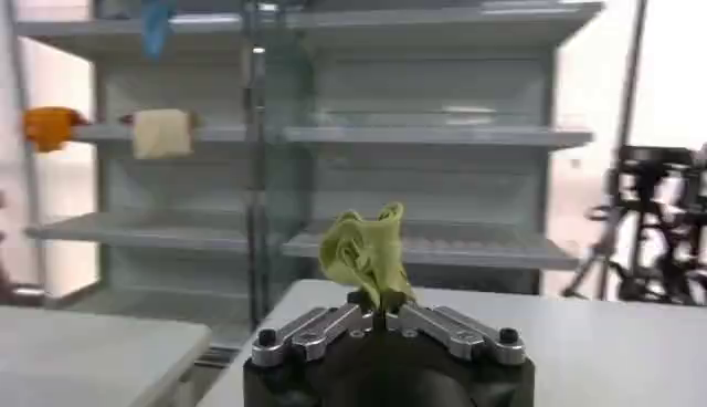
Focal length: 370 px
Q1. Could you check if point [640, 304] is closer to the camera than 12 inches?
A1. No

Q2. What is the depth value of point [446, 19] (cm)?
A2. Approximately 102.8 centimetres.

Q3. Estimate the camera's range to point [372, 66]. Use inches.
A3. Roughly 56.0 inches.

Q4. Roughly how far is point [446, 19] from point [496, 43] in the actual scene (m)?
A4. I'd say 0.323 metres.

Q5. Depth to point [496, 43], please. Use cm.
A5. Depth: 125.3 centimetres.

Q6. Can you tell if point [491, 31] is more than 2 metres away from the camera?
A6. No

